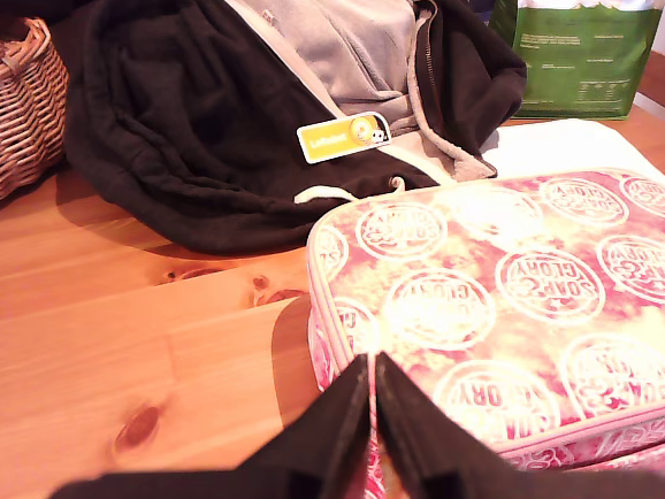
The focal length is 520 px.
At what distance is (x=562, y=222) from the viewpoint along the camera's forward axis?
12.19 inches

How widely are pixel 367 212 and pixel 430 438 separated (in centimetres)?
24.3

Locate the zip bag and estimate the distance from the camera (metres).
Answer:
(519, 296), 0.265 metres

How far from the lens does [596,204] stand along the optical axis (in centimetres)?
32.9

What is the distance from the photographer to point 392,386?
0.109 metres

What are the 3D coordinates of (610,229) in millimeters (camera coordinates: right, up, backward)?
(167, 12, -307)

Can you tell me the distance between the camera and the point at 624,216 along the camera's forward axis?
1.050 ft

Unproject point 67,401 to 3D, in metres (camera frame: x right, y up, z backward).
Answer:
(-0.162, -0.093, -0.326)

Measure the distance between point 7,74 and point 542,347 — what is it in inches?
17.47

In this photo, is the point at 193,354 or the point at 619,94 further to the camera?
the point at 619,94

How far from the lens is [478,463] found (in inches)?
3.08

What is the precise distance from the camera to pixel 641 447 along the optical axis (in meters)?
0.249

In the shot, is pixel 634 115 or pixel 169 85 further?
pixel 634 115

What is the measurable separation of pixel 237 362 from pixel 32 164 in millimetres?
279

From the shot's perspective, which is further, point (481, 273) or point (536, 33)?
point (536, 33)

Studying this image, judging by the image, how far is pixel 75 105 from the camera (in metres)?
0.440

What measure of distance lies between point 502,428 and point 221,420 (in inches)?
6.84

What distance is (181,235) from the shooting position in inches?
16.48
